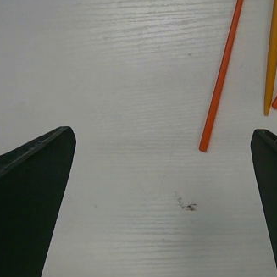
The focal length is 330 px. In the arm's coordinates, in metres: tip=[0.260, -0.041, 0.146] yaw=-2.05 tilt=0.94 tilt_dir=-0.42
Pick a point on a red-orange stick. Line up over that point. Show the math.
Red-orange stick: at (228, 55)
Going straight down, the gripper lands at: (182, 125)
Offset right in the picture ~ 0.038 m
Offset up in the picture ~ 0.059 m
Picture right, in the arm's axes = (cos(yaw), sin(yaw)) = (cos(-2.05), sin(-2.05)) = (-0.461, -0.887)
Picture up, in the arm's axes = (-sin(yaw), cos(yaw)) = (0.887, -0.461)
Move = offset right * picture right + offset up * picture up = 0.038 * (-0.461, -0.887) + 0.059 * (0.887, -0.461) = (0.035, -0.061) m
Goal = tip + move = (0.260, -0.041) + (0.035, -0.061) = (0.295, -0.102) m
Distance to move = sqrt(0.035**2 + (-0.061)**2) = 0.070 m
Lined up already (within 0.02 m)? 0.070 >= 0.02, so no
